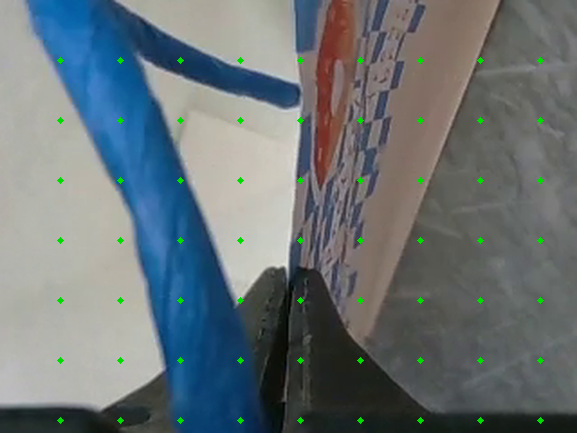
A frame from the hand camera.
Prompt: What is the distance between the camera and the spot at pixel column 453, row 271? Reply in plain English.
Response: Maybe 0.418 metres.

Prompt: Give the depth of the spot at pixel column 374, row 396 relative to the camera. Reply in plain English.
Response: Around 0.082 metres.

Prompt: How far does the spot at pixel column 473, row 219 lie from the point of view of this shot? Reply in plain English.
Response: Around 0.409 metres.

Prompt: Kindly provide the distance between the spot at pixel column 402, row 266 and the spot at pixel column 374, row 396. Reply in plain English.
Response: The distance is about 0.349 metres.

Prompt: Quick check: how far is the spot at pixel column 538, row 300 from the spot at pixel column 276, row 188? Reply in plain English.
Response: Just about 0.167 metres.

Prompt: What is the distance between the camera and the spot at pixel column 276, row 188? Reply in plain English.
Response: Approximately 0.431 metres.

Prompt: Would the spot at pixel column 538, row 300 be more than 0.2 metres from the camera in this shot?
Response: Yes.

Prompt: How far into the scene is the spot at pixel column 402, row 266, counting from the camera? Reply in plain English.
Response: About 0.425 metres.

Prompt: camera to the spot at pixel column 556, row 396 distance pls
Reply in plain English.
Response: Around 0.415 metres.

